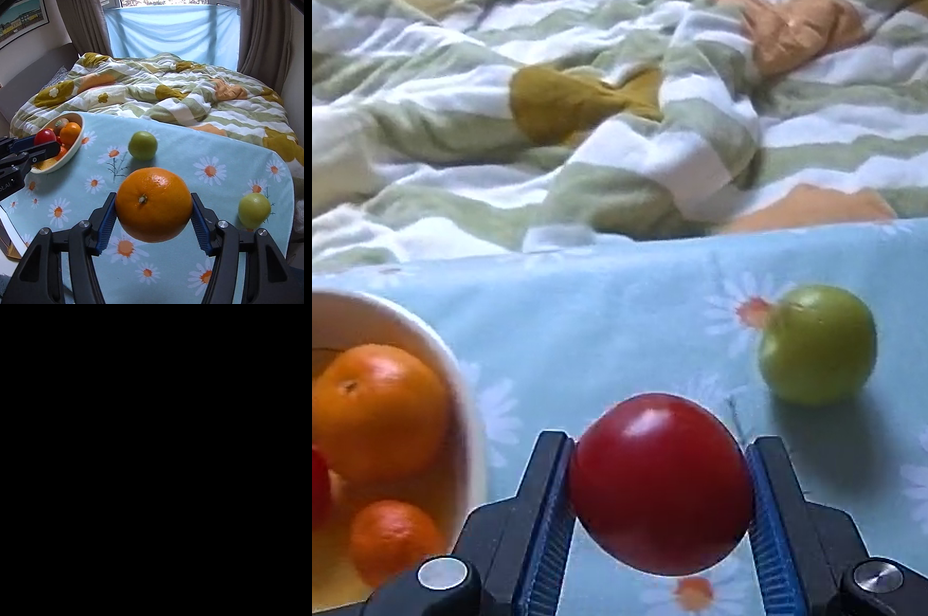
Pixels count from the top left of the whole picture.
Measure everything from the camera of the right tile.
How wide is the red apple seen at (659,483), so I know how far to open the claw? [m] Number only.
0.030
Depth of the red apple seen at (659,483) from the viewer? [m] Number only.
0.103
